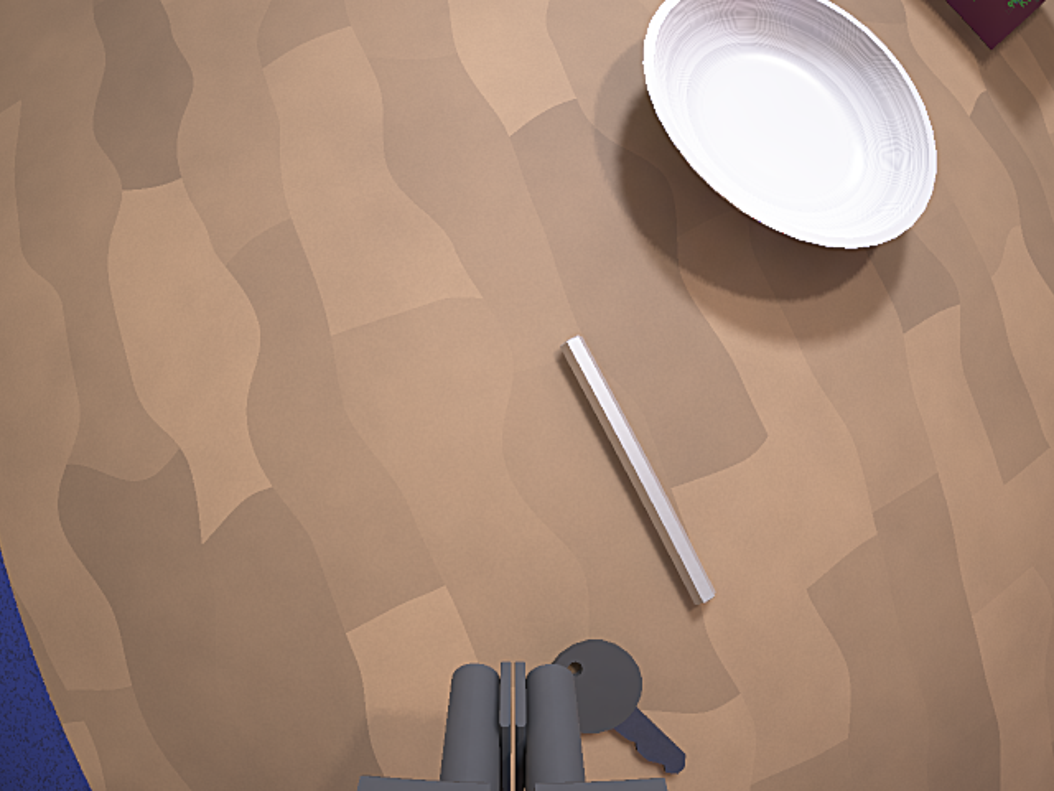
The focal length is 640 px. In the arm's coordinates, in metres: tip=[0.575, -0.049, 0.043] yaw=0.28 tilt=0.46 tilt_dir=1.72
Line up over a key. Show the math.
Key: pixel (616, 699)
Going straight down, the gripper lands at: (503, 653)
Offset right in the picture ~ 0.030 m
Offset up in the picture ~ -0.013 m
Picture right, in the arm's axes = (cos(yaw), sin(yaw)) = (cos(0.28), sin(0.28)) = (0.961, 0.276)
Picture up, in the arm's axes = (-sin(yaw), cos(yaw)) = (-0.276, 0.961)
Move = offset right * picture right + offset up * picture up = 0.030 * (0.961, 0.276) + (-0.013) * (-0.276, 0.961) = (0.032, -0.004) m
Target = tip + move = (0.575, -0.049) + (0.032, -0.004) = (0.607, -0.053) m
Distance to move = sqrt(0.032**2 + (-0.004)**2) = 0.032 m
Already lined up (within 0.02 m)? 0.032 >= 0.02, so no
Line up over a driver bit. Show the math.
Driver bit: pixel (638, 470)
Going straight down, the gripper lands at: (503, 653)
Offset right in the picture ~ 0.033 m
Offset up in the picture ~ 0.048 m
Picture right, in the arm's axes = (cos(yaw), sin(yaw)) = (cos(0.28), sin(0.28)) = (0.961, 0.276)
Picture up, in the arm's axes = (-sin(yaw), cos(yaw)) = (-0.276, 0.961)
Move = offset right * picture right + offset up * picture up = 0.033 * (0.961, 0.276) + 0.048 * (-0.276, 0.961) = (0.018, 0.055) m
Target = tip + move = (0.575, -0.049) + (0.018, 0.055) = (0.593, 0.006) m
Distance to move = sqrt(0.018**2 + 0.055**2) = 0.058 m
Already lined up (within 0.02 m)? 0.058 >= 0.02, so no
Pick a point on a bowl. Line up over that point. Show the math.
Bowl: pixel (792, 116)
Going straight down, the gripper lands at: (503, 653)
Offset right in the picture ~ 0.091 m
Offset up in the picture ~ 0.161 m
Picture right, in the arm's axes = (cos(yaw), sin(yaw)) = (cos(0.28), sin(0.28)) = (0.961, 0.276)
Picture up, in the arm's axes = (-sin(yaw), cos(yaw)) = (-0.276, 0.961)
Move = offset right * picture right + offset up * picture up = 0.091 * (0.961, 0.276) + 0.161 * (-0.276, 0.961) = (0.043, 0.180) m
Target = tip + move = (0.575, -0.049) + (0.043, 0.180) = (0.618, 0.131) m
Distance to move = sqrt(0.043**2 + 0.180**2) = 0.185 m
Already lined up (within 0.02 m)? 0.185 >= 0.02, so no
